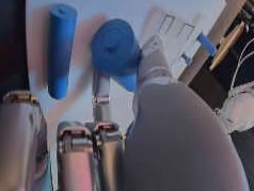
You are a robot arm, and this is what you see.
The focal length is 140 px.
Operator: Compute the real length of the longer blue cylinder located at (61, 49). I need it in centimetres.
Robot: 5.0 centimetres
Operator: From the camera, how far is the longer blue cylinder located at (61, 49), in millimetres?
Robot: 72 millimetres
